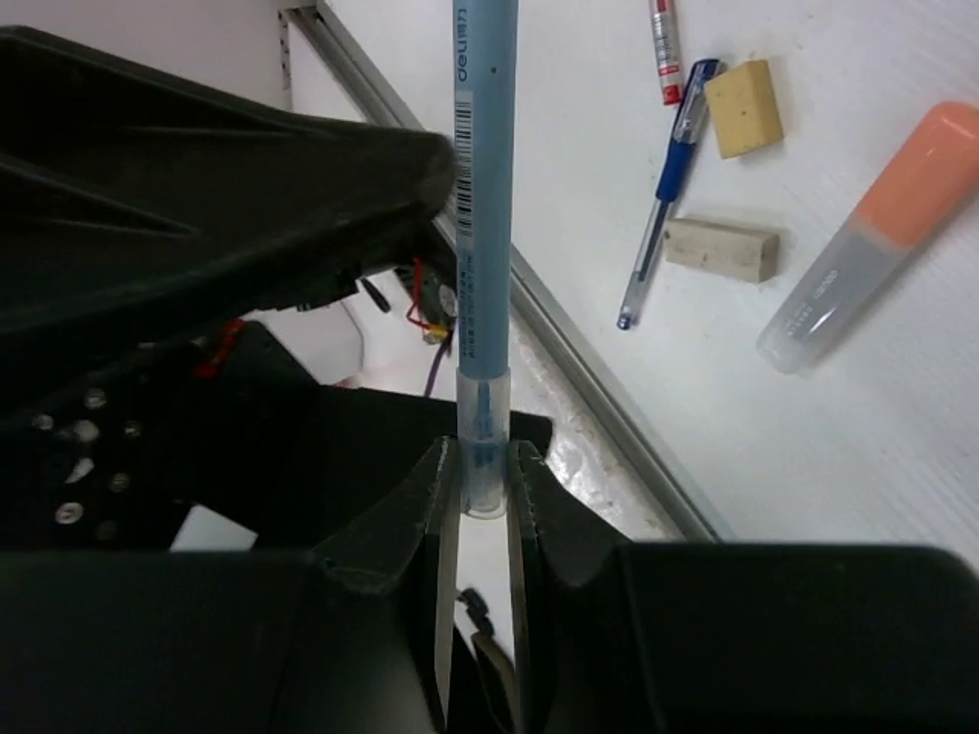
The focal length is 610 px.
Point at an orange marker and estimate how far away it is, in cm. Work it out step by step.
Pixel: (933, 172)
Opposite edges: (850, 217), (903, 258)
Span in pixels = √((903 - 850)² + (258 - 217)²) = 67 px
True span ≈ 2.2 cm
Depth = focal length × true span / span in pixels = 610 × 2.2 / 67 = 20.0 cm
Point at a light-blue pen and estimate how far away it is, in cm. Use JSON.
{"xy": [484, 23], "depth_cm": 10.0}
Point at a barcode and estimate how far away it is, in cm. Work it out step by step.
Pixel: (464, 98)
Opposite edges: (463, 92), (463, 236)
Span in pixels = 236 - 92 = 144 px
True span ≈ 2.6 cm
Depth = focal length × true span / span in pixels = 610 × 2.6 / 144 = 11.0 cm
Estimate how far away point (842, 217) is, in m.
0.228
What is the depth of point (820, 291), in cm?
23.1
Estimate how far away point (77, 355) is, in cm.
7.9
